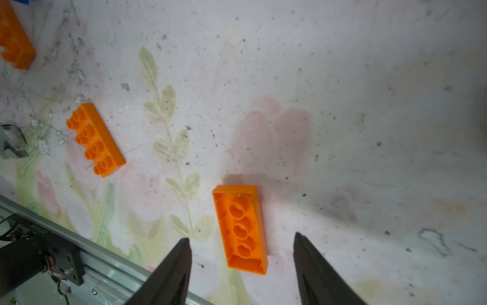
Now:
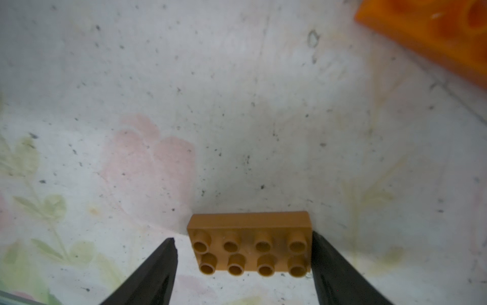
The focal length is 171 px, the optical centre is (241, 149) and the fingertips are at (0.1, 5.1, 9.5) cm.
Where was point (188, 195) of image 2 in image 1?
[302, 161]
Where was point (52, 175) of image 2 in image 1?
[195, 157]
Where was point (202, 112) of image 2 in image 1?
[318, 83]
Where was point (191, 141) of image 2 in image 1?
[308, 110]
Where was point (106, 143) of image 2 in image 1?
[238, 124]
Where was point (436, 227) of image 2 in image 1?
out of view
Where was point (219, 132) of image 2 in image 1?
[334, 97]
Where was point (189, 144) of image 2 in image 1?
[305, 113]
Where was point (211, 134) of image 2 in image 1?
[326, 100]
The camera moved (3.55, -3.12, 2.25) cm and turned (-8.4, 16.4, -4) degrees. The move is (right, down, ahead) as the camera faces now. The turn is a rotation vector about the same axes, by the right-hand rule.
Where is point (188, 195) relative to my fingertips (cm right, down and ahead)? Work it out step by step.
Same point in image 1: (302, 161)
Lens distortion: small
Corrected for the turn = (302, 161) rotated by (8.4, -16.4, 4) degrees = (251, 138)
Parallax in x = 251 - 188 = 63 px
Pixels from centre = 251 - 241 = 10 px
Depth = (focal length * move right - pixels from centre * move ahead) / parallax = (171 * 3.55 - 10 * 2.25) / 63 = (607.05 - 22.5) / 63 = 584.55 / 63 = 9.3 cm
Right of the camera ≈ -2.9 cm
Down from the camera ≈ 2.3 cm
Offset = (right, down, depth) - fingertips = (-2.9, 2.3, 9.3) - (0.1, 5.1, 9.5) = (-3.0, -2.8, -0.2) cm
Between the fingers? no
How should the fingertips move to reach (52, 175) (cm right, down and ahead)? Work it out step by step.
Same point in image 1: (195, 157)
Lens distortion: small
Corrected for the turn = (195, 157) rotated by (8.4, -16.4, 4) degrees = (136, 126)
Parallax in x = 136 - 52 = 84 px
Pixels from centre = 136 - 241 = -105 px
Depth = (focal length * move right - pixels from centre * move ahead) / parallax = (171 * 3.55 - (-105) * 2.25) / 84 = (607.05 - (-236.25)) / 84 = 843.3 / 84 = 10.0 cm
Right of the camera = (x - centre x) * depth / focal length = (52 - 241) * 10.0 / 171 = -11.1 cm
Down from the camera = (y - centre y) * depth / focal length = (175 - 149) * 10.0 / 171 = 1.5 cm
Offset = (right, down, depth) - fingertips = (-11.1, 1.5, 10.0) - (0.1, 5.1, 9.5) = (-11.2, -3.6, 0.5) cm
Between the fingers? no
